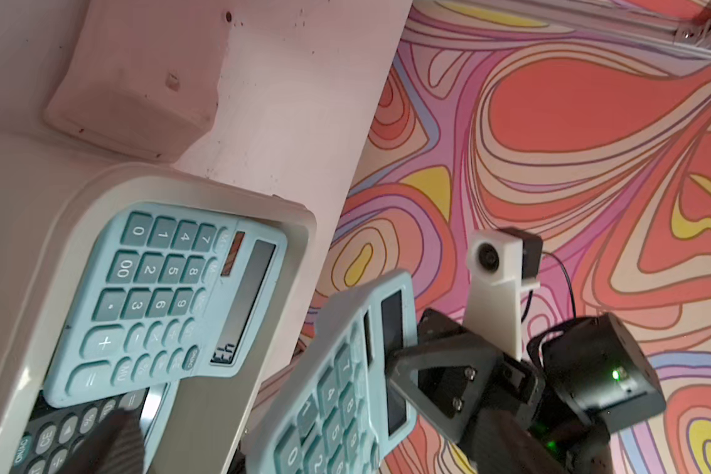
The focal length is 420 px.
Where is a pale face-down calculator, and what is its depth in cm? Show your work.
Location: (145, 37)
Opposite edges: (85, 13), (222, 64)
Span in pixels = √((222 - 85)² + (64 - 13)²) = 146 px
Real span ≈ 10.8 cm
Distance = focal length × real span / span in pixels = 420 × 10.8 / 146 = 31.1 cm
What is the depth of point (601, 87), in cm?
68.4
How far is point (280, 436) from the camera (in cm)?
16.3
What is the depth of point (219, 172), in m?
0.441
